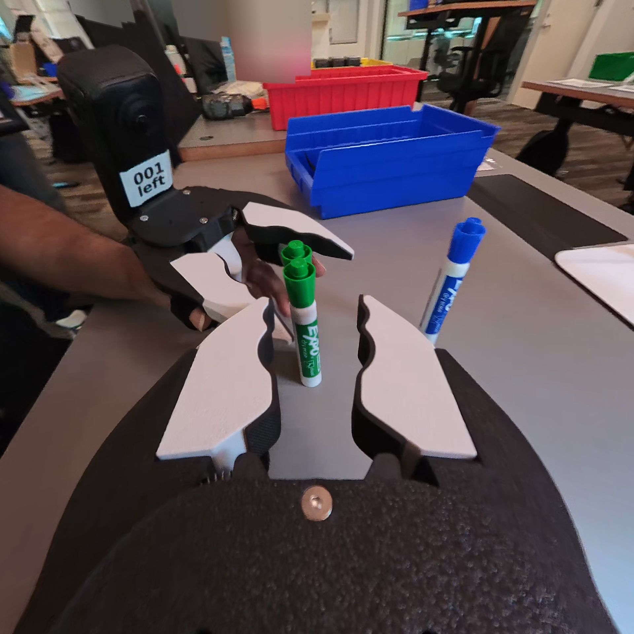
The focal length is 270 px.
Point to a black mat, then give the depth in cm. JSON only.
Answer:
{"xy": [535, 209], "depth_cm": 42.8}

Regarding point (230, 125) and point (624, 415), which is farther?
point (230, 125)

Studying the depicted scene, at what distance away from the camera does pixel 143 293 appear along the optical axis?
25.7cm

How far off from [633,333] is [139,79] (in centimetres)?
43.4

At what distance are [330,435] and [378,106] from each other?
84.1cm

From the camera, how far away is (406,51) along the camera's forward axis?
4789mm

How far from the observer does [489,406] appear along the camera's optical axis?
0.072 m

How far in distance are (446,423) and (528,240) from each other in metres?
0.419

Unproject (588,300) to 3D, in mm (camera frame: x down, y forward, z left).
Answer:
(-18, 286, -291)

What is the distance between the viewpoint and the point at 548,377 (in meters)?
0.226

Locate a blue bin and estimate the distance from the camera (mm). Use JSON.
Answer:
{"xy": [387, 164], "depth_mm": 384}

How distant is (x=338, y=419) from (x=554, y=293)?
28.2 centimetres

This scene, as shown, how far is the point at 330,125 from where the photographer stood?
507 millimetres

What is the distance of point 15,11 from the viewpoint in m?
3.402

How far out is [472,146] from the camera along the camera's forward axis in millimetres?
397

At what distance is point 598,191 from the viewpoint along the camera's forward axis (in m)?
2.154

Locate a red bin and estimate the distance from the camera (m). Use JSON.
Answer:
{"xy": [343, 92], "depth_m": 0.682}

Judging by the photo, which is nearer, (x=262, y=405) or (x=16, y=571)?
(x=262, y=405)

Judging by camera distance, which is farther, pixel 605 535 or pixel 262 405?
pixel 605 535

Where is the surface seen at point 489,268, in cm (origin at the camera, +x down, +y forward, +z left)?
(-6.1, 33.1, -21.4)
